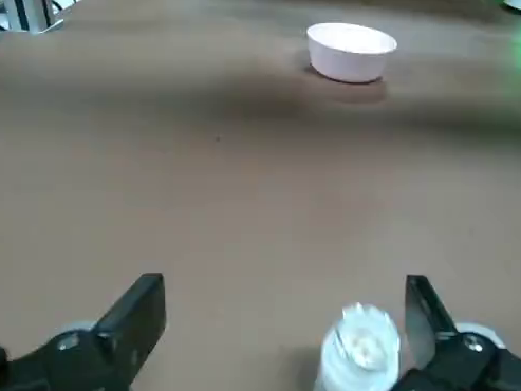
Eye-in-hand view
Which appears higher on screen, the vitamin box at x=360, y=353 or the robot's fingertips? the robot's fingertips
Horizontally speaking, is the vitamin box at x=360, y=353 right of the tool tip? yes
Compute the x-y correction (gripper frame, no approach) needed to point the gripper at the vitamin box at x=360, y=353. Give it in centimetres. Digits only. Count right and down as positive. [2.9, 3.6]
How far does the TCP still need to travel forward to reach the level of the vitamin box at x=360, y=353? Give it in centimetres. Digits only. 0.9
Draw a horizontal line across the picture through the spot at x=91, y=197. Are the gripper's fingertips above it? no
